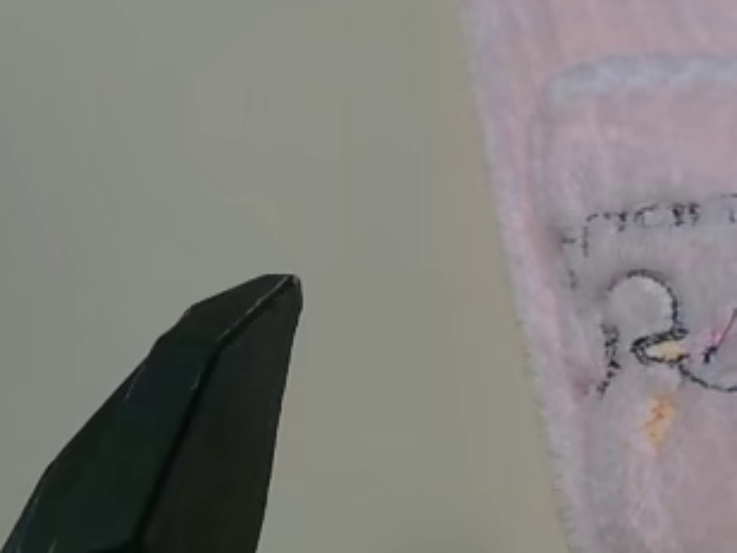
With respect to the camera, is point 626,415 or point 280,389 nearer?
point 280,389

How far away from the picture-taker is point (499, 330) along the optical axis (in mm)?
199

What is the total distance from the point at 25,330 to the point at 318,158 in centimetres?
8.0

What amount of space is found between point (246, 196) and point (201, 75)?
2.14 inches

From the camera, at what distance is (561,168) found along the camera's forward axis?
0.223 m

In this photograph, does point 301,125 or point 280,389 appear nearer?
point 280,389

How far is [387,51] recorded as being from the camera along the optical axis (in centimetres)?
27.1

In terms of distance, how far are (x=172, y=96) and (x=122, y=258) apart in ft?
0.201

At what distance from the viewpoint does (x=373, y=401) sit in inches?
7.41

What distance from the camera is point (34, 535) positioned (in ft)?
0.263

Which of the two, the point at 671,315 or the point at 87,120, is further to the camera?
the point at 87,120

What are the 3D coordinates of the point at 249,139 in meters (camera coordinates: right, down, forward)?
(-0.031, -0.036, 0.246)

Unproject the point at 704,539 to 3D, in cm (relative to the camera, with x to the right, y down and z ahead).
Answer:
(6.0, 4.7, 16.5)

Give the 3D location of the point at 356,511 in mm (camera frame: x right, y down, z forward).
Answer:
(-2, 42, 172)

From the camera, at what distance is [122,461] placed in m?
0.087

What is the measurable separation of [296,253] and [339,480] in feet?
0.196

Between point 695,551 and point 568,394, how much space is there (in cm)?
3.9

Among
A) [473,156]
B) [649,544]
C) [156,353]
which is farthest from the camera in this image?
[473,156]

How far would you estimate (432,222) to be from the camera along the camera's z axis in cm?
22.2

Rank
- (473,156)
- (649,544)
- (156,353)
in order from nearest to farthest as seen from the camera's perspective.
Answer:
(156,353) < (649,544) < (473,156)

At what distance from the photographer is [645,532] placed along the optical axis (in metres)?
0.166

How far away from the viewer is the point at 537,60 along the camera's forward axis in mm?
260

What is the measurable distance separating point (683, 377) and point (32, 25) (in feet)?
0.702
